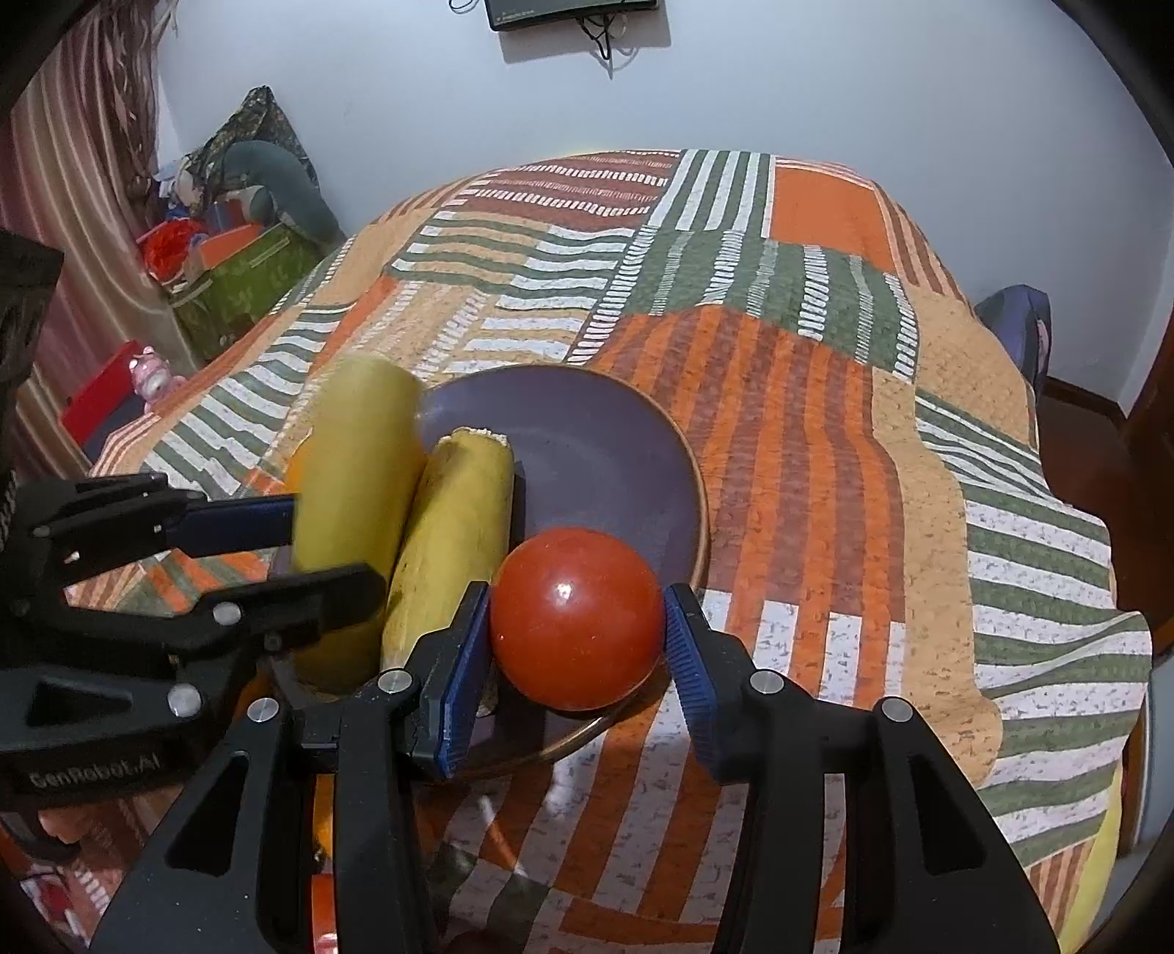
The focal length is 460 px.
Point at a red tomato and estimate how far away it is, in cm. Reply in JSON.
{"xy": [577, 620], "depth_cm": 9.5}
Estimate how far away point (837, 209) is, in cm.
31.3
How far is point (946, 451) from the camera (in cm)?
18.5
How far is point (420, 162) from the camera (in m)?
1.025
